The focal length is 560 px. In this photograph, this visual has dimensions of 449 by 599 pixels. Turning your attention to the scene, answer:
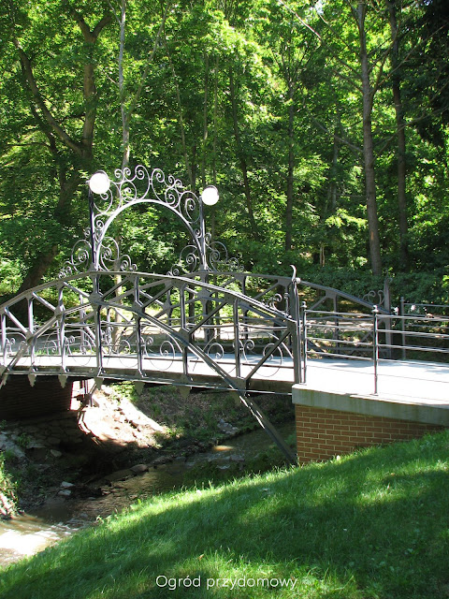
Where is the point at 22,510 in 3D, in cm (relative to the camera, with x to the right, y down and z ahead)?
(-346, 362, 962)

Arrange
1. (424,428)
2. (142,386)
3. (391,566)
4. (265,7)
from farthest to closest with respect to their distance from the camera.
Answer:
(265,7) > (142,386) > (424,428) > (391,566)

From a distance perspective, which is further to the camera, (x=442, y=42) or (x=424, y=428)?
(x=442, y=42)

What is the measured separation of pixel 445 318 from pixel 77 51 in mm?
11906

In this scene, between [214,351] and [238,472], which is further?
[214,351]

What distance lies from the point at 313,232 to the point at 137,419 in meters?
8.66

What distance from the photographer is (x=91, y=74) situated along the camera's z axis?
679 inches

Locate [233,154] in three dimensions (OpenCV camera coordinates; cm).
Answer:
(27, -444, 1723)

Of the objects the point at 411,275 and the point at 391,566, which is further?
the point at 411,275

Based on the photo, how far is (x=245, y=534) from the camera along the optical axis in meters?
4.20

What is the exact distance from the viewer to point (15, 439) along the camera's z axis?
11.6m

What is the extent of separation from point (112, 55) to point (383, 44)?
8.17 metres

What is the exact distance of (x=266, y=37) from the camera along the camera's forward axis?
16.2 m

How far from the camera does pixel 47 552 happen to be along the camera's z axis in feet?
17.0

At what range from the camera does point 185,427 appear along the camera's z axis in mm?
14164

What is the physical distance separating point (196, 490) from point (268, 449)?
541cm

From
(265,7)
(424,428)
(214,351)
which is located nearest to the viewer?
(424,428)

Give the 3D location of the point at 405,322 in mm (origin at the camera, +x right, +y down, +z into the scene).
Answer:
(3993, 506, 12367)

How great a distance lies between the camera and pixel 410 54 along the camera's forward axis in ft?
45.1

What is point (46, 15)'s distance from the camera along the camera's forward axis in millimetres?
18266

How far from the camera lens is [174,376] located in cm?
830

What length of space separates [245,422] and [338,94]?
11268 millimetres

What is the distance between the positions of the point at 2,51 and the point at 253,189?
8983 mm
